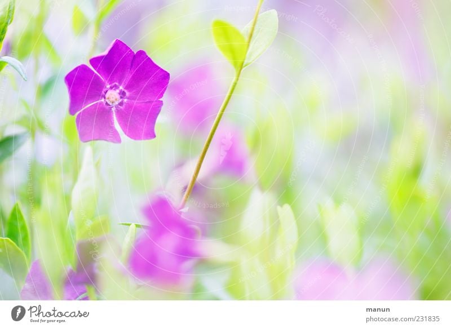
<question>From this vantage point, how far off is the leaf pair @ <241, 40>, in cm? Tell me briefly.</question>
<answer>Depth: 19.4 cm.</answer>
<question>How far is the five-petal flower @ <116, 94> from where the picture was taken, in cm? Tell me briefly.</question>
<answer>The camera is 19.8 cm from the five-petal flower @ <116, 94>.</answer>
<question>Estimate the distance that separates the oval leaf @ <19, 230> and the five-petal flower @ <116, 94>. (in cm) Tell me briefly.</question>
<answer>It's about 5.2 cm.</answer>
<question>How far off is pixel <128, 238> from whoever took this picture, in cm? Tell me briefly.</question>
<answer>Its depth is about 19.6 cm.</answer>
<question>Give me the direct distance from pixel <128, 238> to the leaf pair @ <241, 40>. (in cm) Tell me briefly.</question>
<answer>Approximately 6.9 cm.</answer>
<question>distance from camera to the oval leaf @ <19, 230>, in cm? Tell me briefly.</question>
<answer>It's 19.8 cm away.</answer>
